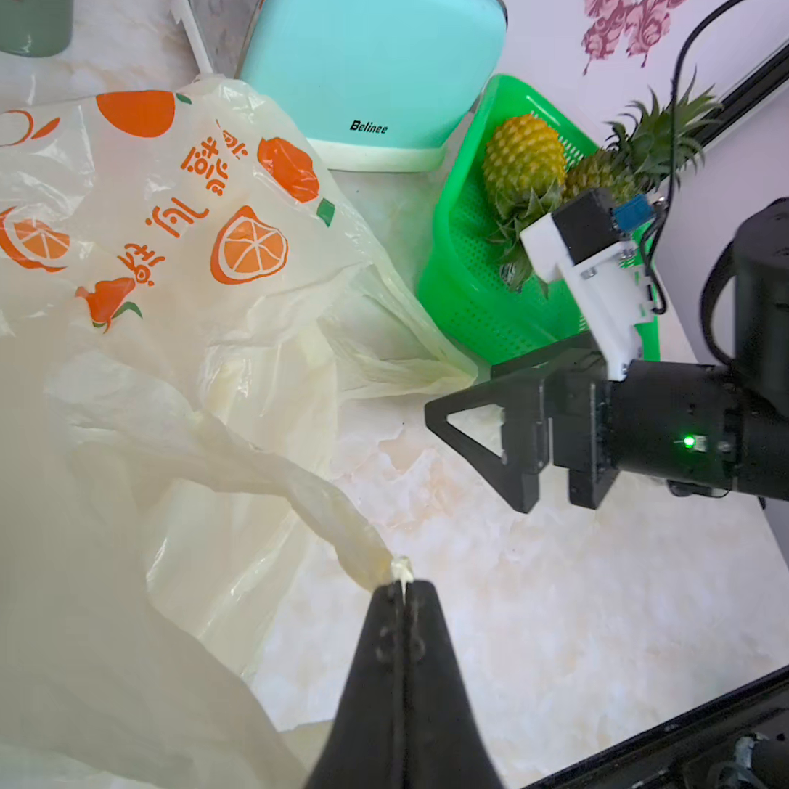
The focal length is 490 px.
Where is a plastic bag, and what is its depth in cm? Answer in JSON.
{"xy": [49, 258], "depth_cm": 28.7}
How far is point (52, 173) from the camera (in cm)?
29.4
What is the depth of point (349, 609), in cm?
32.4
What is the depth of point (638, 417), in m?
0.241
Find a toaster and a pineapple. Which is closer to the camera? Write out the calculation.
Toaster: at (355, 25), depth ≈ 37.5 cm
Pineapple: at (524, 154), depth ≈ 56.0 cm
Compare the depths: 37.5 < 56.0
Closer to the camera: toaster
